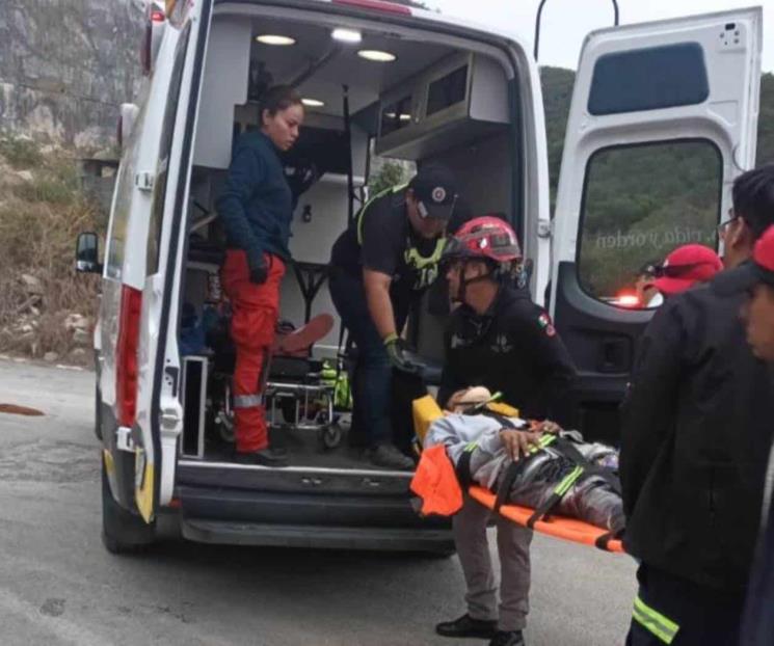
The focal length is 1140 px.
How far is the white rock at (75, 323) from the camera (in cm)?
1508.2
